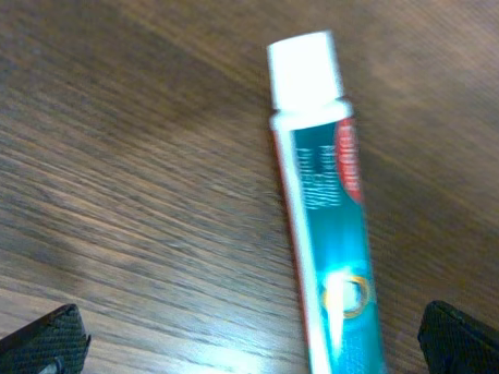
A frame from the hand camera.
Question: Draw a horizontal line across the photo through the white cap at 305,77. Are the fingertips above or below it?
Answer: In the photo, the fingertips are below the white cap at 305,77.

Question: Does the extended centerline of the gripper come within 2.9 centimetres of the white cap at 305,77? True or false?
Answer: False

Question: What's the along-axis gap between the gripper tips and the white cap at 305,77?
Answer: About 2.9 centimetres along the axis.

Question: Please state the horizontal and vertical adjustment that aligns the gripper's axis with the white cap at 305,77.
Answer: It's 1.4 centimetres to the right and 5.9 centimetres up in the gripper's frame.

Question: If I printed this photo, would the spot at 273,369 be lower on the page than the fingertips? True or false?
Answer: True.

